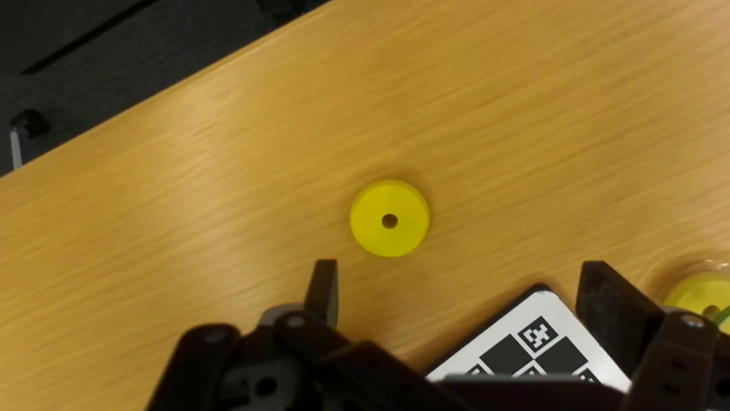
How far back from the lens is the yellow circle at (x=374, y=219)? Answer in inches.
8.0

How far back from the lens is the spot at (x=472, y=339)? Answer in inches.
8.8

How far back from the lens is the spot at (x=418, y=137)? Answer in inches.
8.1

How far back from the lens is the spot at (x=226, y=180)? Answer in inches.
8.5

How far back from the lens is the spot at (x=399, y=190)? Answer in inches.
7.8

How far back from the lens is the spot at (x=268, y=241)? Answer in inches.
8.8

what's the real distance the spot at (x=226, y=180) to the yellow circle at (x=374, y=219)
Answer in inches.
2.9

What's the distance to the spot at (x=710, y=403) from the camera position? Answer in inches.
4.3

